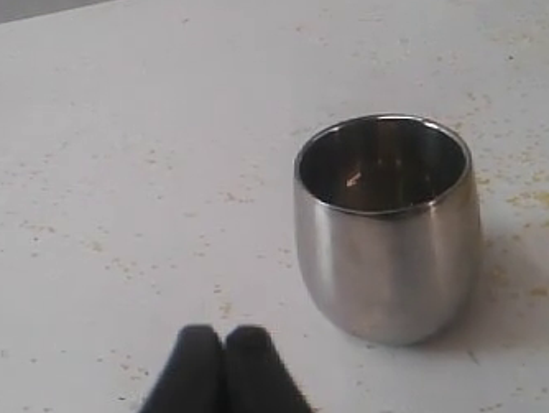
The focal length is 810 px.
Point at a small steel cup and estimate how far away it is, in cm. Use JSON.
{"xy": [383, 231], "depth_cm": 28.3}
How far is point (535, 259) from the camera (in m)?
0.35
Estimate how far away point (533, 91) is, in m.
0.47
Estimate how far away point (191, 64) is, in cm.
57.6
